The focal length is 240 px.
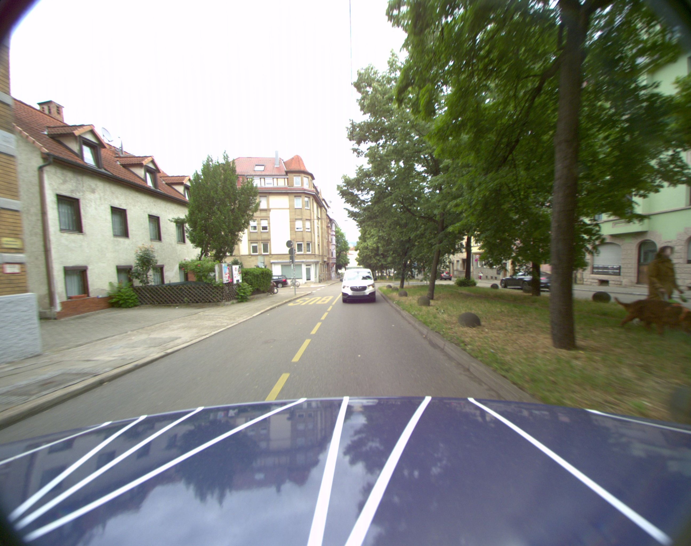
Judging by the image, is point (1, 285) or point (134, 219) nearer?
point (1, 285)

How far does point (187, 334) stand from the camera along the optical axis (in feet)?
24.3

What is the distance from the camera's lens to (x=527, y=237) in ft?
17.8

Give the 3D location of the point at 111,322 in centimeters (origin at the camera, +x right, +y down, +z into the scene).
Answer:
(-939, 185, 966)

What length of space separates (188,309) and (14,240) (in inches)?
314

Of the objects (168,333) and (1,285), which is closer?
(1,285)

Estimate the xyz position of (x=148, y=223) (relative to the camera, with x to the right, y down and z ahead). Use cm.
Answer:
(-1197, -313, 1461)

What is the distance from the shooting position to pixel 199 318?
10079 mm

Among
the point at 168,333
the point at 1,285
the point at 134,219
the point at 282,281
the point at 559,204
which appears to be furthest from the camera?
the point at 282,281

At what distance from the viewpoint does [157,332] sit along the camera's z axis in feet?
25.2

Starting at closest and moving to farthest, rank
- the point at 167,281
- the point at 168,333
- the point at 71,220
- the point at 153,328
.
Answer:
the point at 168,333 < the point at 153,328 < the point at 71,220 < the point at 167,281

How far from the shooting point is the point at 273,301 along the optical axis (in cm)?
1532

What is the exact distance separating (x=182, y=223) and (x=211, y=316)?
25.6 ft

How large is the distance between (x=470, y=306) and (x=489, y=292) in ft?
18.5

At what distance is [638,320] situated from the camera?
15.1ft

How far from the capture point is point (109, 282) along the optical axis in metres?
12.1

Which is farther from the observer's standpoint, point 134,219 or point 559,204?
point 134,219

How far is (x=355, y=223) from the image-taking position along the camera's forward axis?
1232 cm

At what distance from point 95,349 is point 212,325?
3.05 metres

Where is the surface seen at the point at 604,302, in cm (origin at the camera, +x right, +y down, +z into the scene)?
(943, 100, 888)

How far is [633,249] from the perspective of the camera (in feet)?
52.8

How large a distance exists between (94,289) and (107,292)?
1.96ft

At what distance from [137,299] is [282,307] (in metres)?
7.25
